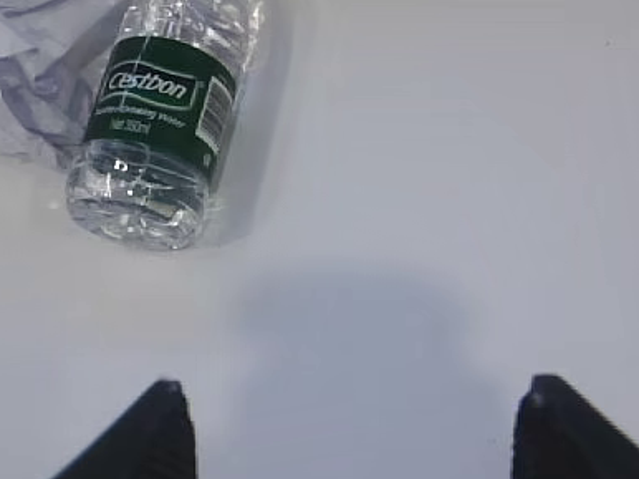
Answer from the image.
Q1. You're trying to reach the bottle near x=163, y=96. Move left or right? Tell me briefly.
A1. Left, I think.

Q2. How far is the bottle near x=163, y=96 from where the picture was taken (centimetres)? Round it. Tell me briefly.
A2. Estimated at 35 cm.

